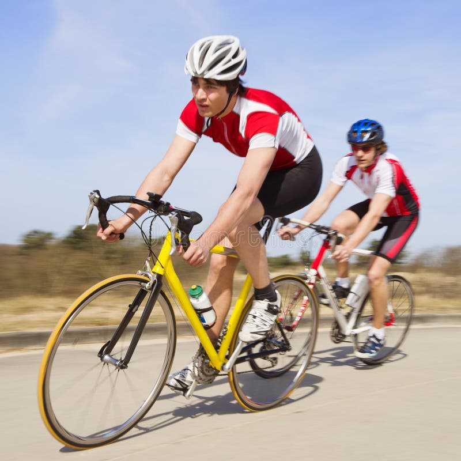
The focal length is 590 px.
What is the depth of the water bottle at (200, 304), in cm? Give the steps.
Edge pixels: (191, 286), (212, 326)
Real size ≈ 27.6 cm
Apparent size = sqrt((212 - 191)^2 + (326 - 286)^2) = 45 px
Distance from the camera = focal length * real size / apparent size = 590 * 27.6 / 45 = 361.9 cm
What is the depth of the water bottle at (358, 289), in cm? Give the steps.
Edge pixels: (366, 275), (350, 307)
Real size ≈ 33.3 cm
Apparent size = sqrt((366 - 350)^2 + (307 - 275)^2) = 36 px
Distance from the camera = focal length * real size / apparent size = 590 * 33.3 / 36 = 545.8 cm
